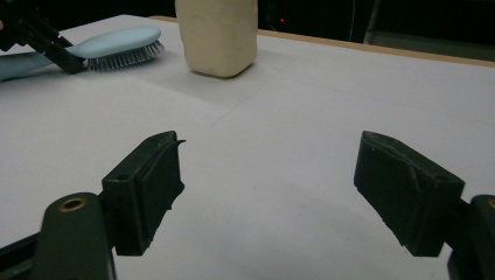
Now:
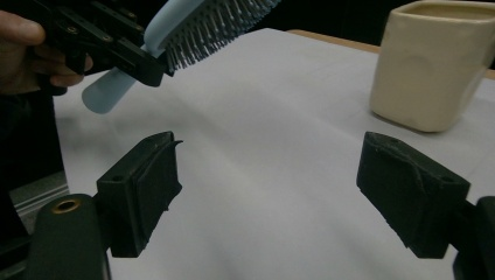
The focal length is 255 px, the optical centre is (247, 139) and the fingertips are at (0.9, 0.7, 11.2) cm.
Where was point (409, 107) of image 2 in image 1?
[208, 59]
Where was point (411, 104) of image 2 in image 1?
[208, 56]
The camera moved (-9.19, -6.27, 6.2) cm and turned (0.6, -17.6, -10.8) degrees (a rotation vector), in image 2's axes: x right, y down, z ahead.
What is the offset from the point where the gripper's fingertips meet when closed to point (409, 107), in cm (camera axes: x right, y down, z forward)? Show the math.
Same point in image 1: (208, 59)
Lens distortion: small
Without the rotation = (208, 59) rotated by (-0.6, 17.6, 10.8) degrees = (302, 63)
Parallax in x = 302 - 409 = -107 px
Pixels from centre = 302 - 247 = 55 px
Depth = (focal length * move right - pixels from centre * move ahead) / parallax = (255 * (-9.19) - 55 * 6.2) / (-107) = (-2343.45 - 341) / (-107) = -2684.45 / (-107) = 25.1 cm
Right of the camera ≈ 16.2 cm
Down from the camera ≈ -3.2 cm
Offset = (right, down, depth) - fingertips = (16.2, -3.2, 25.1) - (0.9, 0.7, 11.2) = (15.3, -3.9, 13.9) cm
Is that point where the fingertips would close? no
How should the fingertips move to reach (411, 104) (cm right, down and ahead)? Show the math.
Same point in image 1: (208, 56)
Lens distortion: small
Without the rotation = (208, 56) rotated by (-0.6, 17.6, 10.8) degrees = (303, 60)
Parallax in x = 303 - 411 = -108 px
Pixels from centre = 303 - 247 = 56 px
Depth = (focal length * move right - pixels from centre * move ahead) / parallax = (255 * (-9.19) - 56 * 6.2) / (-108) = (-2343.45 - 347.2) / (-108) = -2690.65 / (-108) = 24.9 cm
Right of the camera ≈ 16.2 cm
Down from the camera ≈ -3.5 cm
Offset = (right, down, depth) - fingertips = (16.2, -3.5, 24.9) - (0.9, 0.7, 11.2) = (15.3, -4.2, 13.7) cm
Is that point where the fingertips would close? no
